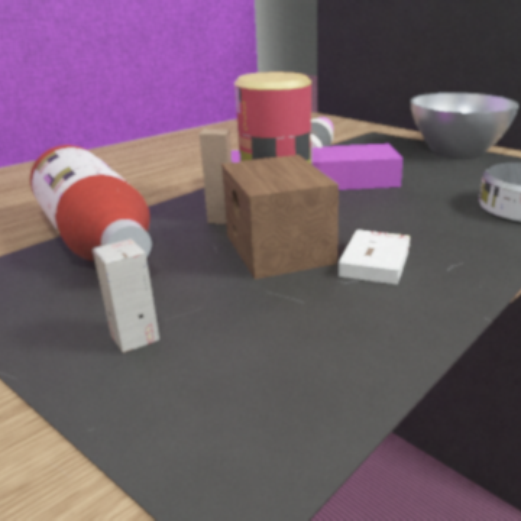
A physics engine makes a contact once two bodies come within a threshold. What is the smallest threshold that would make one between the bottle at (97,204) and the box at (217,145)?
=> 5.9 centimeters.
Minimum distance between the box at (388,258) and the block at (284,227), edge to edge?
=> 0.7 centimeters.
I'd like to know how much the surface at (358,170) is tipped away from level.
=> 90°.
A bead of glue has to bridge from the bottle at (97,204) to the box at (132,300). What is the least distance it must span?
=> 5.0 centimeters.
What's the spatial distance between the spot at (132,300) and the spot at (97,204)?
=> 11.0 centimeters.
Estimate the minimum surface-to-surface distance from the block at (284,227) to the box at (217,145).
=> 2.3 centimeters.
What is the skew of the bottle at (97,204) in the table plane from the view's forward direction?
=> 28°.
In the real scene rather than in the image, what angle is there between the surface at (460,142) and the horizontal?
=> 58°.
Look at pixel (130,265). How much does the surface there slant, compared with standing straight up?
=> 0°.
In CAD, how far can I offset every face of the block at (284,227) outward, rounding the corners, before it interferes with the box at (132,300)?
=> 8.6 centimeters.
